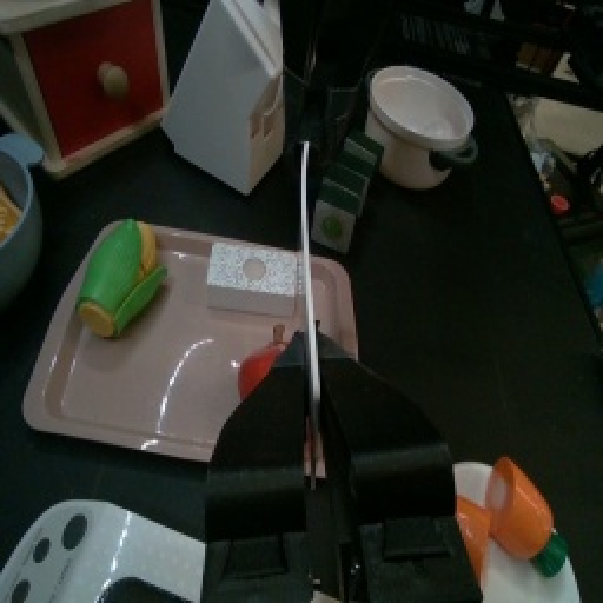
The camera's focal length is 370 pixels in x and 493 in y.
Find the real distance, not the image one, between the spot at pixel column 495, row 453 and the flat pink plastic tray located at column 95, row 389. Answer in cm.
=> approx 29.4 centimeters
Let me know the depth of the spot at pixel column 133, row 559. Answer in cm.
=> I'd say 18.2 centimeters.
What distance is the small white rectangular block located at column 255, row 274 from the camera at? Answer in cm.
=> Depth: 29.5 centimeters.
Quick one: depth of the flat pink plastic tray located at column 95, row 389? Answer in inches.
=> Roughly 10.1 inches from the viewpoint.
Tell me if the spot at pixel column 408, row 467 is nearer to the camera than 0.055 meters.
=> Nope
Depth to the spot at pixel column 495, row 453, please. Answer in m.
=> Close to 0.276 meters.
